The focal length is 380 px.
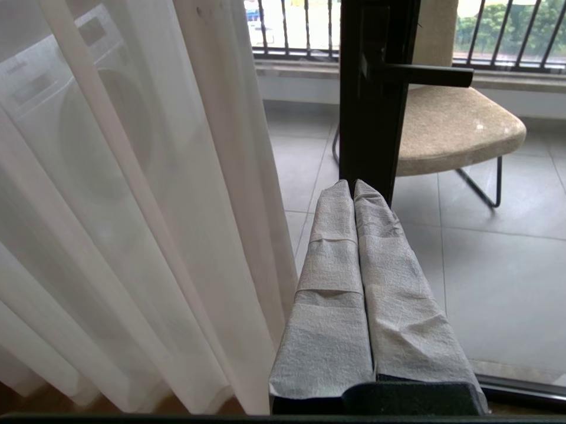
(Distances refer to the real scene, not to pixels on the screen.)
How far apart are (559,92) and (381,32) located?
178.4 cm

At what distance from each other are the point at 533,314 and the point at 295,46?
1.632 m

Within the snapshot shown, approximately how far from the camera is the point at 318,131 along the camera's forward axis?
6.453ft

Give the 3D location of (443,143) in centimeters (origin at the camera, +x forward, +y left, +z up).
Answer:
(131.0, -56.5, 23.6)

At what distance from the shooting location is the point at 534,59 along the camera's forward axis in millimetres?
1736

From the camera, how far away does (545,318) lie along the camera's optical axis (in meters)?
1.211

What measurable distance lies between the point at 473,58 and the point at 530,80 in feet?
0.924

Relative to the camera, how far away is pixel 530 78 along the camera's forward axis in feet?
5.665

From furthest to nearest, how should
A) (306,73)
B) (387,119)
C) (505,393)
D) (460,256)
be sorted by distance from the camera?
(306,73), (460,256), (505,393), (387,119)

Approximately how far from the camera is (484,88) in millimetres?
1798

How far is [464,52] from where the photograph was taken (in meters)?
1.799

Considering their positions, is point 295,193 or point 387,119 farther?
point 295,193

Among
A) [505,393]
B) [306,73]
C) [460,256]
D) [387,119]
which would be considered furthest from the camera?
[306,73]

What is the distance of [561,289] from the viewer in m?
1.273

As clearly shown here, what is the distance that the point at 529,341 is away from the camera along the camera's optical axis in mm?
1171

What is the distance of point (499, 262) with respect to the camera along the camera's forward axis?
4.516ft

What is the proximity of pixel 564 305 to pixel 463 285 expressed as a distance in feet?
1.109

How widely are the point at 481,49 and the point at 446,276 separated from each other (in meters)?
1.148

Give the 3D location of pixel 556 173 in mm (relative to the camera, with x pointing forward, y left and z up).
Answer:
(1630, -1240, 174)

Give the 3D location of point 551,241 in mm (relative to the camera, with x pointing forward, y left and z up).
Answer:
(1408, -1052, -118)

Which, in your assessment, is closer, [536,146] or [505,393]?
[505,393]

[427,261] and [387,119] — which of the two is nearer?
[387,119]

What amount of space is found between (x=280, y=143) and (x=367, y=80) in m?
1.514
